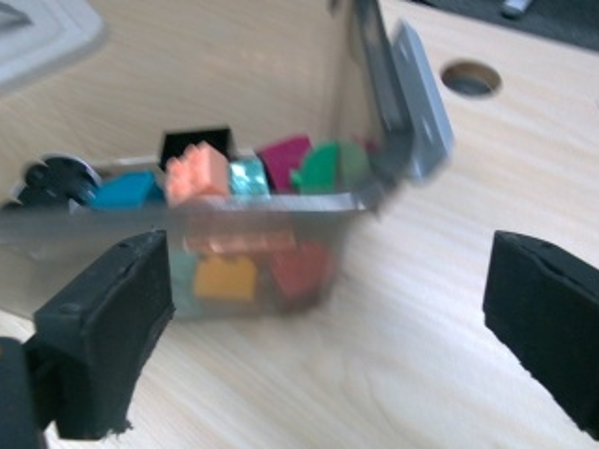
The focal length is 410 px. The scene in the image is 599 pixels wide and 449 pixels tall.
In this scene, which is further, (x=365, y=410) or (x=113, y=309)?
(x=365, y=410)

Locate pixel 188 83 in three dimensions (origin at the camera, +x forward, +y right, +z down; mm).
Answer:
(355, -98, -124)

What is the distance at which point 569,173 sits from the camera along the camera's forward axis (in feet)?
0.939

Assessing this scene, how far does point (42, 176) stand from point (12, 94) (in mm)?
177

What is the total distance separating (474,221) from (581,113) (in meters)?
0.143

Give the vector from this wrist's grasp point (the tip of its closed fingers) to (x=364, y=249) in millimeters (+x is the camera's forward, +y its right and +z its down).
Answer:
(147, 34, 10)

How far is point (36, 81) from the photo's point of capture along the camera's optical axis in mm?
366

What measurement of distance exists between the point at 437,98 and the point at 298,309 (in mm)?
137

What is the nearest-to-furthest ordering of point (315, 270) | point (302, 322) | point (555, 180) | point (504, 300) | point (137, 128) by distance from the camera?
point (504, 300)
point (315, 270)
point (302, 322)
point (555, 180)
point (137, 128)

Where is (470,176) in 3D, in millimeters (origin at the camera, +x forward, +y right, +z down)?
(287, 120, -34)

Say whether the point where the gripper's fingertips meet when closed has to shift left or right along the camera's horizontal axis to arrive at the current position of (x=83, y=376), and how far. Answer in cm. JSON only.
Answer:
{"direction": "left", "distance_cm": 4.0}

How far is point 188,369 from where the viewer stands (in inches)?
8.80

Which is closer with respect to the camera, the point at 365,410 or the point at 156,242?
the point at 156,242

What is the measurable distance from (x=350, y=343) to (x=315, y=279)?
0.048 meters

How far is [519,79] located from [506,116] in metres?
0.050

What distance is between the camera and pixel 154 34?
0.398 metres

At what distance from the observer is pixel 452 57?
36.0 cm

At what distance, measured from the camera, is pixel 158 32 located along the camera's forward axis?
0.399 meters

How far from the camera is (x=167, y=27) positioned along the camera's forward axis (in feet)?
1.324

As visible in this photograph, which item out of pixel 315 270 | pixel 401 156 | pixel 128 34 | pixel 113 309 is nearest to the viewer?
pixel 113 309

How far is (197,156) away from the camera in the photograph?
0.250 metres

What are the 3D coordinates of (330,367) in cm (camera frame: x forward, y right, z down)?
(22.1, 1.7, 7.8)

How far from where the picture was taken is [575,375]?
0.229ft

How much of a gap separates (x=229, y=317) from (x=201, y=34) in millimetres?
290

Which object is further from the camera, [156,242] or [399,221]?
[399,221]

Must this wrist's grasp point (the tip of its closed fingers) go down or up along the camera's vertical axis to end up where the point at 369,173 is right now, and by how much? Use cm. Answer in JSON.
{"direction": "up", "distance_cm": 2.3}

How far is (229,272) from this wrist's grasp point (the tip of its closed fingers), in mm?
80
